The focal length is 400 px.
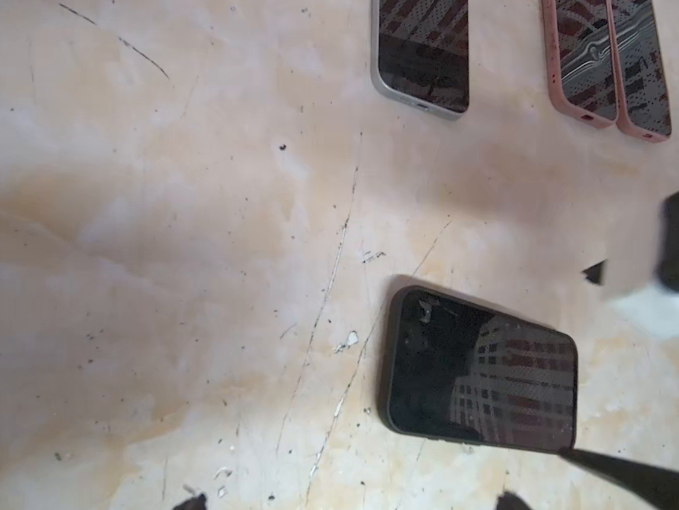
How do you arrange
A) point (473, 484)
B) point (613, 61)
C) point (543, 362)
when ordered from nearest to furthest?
point (473, 484), point (543, 362), point (613, 61)

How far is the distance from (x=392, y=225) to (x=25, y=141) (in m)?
0.170

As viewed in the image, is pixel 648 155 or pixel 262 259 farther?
pixel 648 155

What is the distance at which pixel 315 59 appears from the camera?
23.7 centimetres

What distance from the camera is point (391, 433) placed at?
0.682 ft

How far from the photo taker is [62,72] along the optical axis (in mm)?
179

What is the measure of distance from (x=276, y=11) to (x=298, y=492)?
0.231 m

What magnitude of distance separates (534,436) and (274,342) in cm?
17.0

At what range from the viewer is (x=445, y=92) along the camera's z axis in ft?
0.871

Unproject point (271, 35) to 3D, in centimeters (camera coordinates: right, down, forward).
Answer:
(-3.5, -10.7, 22.7)

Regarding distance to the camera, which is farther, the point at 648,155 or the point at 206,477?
the point at 648,155

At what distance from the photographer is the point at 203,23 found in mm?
212

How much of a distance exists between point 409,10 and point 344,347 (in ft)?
0.654

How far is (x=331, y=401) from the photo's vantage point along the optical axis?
0.198 metres

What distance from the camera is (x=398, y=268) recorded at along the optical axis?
231 mm

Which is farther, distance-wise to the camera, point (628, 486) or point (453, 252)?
point (453, 252)

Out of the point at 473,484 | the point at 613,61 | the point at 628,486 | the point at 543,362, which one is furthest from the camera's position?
the point at 613,61

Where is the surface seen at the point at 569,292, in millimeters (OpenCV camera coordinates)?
(168, 26, 291)

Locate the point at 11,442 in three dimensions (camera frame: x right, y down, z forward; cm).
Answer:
(-11.7, 6.3, 14.4)

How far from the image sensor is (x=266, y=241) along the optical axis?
7.93 inches

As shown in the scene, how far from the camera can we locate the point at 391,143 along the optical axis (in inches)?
9.74

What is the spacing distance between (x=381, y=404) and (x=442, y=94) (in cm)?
18.1

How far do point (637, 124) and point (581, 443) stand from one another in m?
0.263
